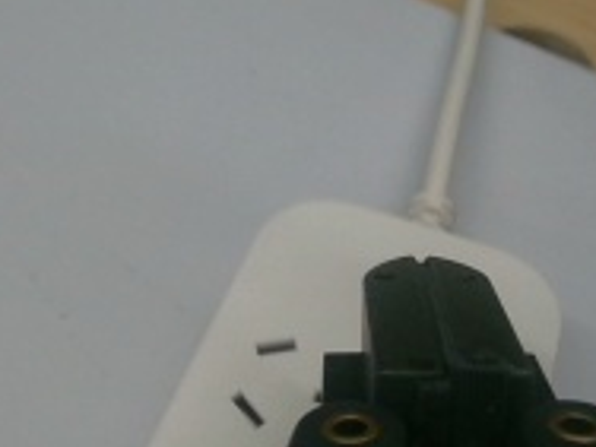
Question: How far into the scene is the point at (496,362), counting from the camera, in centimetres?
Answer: 7.4

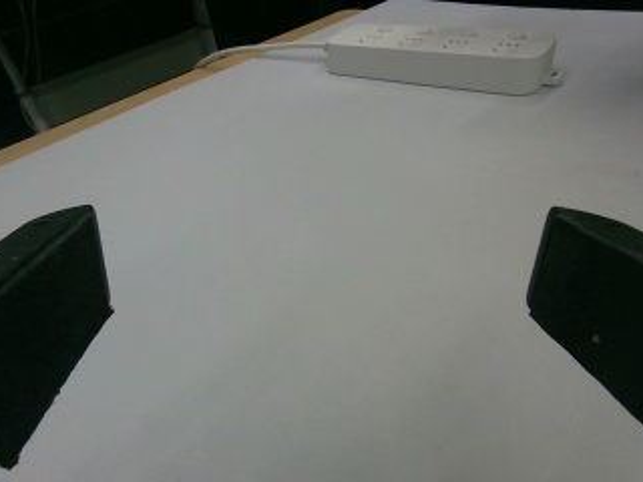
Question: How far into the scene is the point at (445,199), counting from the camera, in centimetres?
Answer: 28.0

